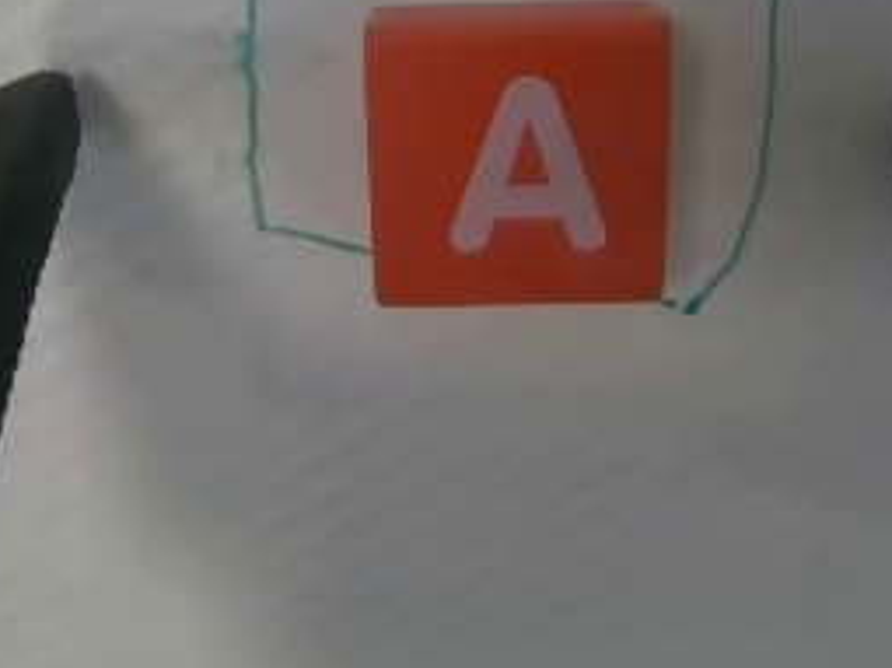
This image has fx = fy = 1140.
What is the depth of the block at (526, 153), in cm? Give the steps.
Real size ~ 3.0 cm
Opposite edges: (370, 157), (670, 150)
Apparent size = sqrt((670 - 370)**2 + (157 - 150)**2) = 300 px
Depth = focal length * real size / apparent size = 1140 * 3.0 / 300 = 11.4 cm
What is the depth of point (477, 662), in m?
0.145
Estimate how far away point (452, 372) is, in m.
0.134
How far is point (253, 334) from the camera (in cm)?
13.4
